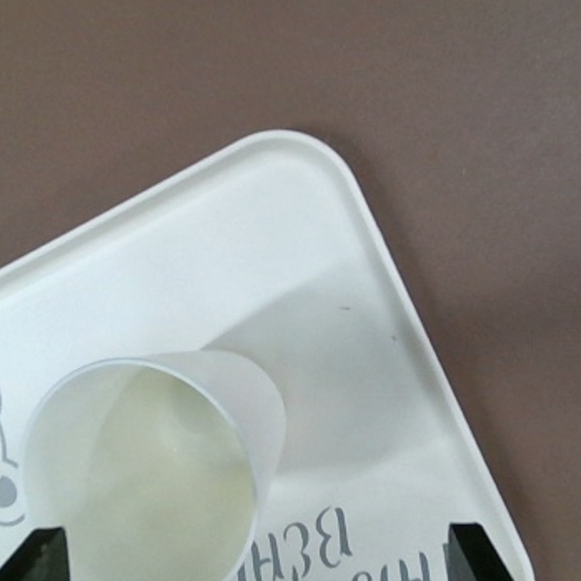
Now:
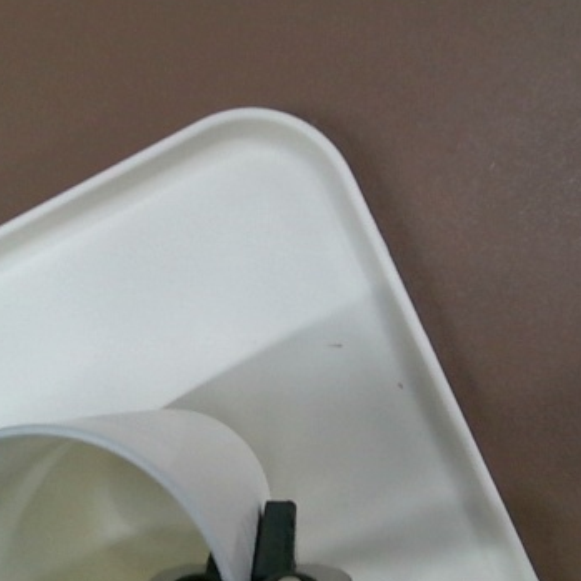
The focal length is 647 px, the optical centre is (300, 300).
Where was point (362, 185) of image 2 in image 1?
[363, 185]
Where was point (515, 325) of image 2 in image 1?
[479, 293]
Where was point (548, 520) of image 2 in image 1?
[503, 437]
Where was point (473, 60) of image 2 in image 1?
[449, 86]
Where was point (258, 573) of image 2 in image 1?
on the gripper
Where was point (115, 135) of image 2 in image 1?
[171, 146]
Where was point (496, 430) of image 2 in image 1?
[465, 371]
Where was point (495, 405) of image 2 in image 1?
[464, 353]
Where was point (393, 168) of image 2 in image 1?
[387, 172]
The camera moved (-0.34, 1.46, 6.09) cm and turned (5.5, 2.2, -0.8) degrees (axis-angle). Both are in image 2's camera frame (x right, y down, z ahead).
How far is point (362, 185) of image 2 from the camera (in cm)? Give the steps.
In image 1: (363, 185)
Lens distortion: small
With the camera's turn undone = (363, 185) rotated by (-5.5, -2.2, 0.8) degrees = (339, 249)
Parallax in y = 249 - 185 = 64 px
Pixels from centre = 249 - 300 = -51 px
Depth = (focal length * move down - pixels from centre * move ahead) / parallax = (647 * 1.46 - (-51) * 6.09) / 64 = (944.62 - (-310.59)) / 64 = 1255.21 / 64 = 19.6 cm
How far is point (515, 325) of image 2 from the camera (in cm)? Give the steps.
In image 1: (479, 293)
Lens distortion: small
With the camera's turn undone = (479, 293) rotated by (-5.5, -2.2, 0.8) degrees = (453, 357)
Parallax in x = 453 - 515 = -62 px
Pixels from centre = 453 - 300 = 153 px
Depth = (focal length * move right - pixels from centre * move ahead) / parallax = (647 * (-0.34) - 153 * 6.09) / (-62) = (-219.98 - 931.77) / (-62) = -1151.75 / (-62) = 18.6 cm
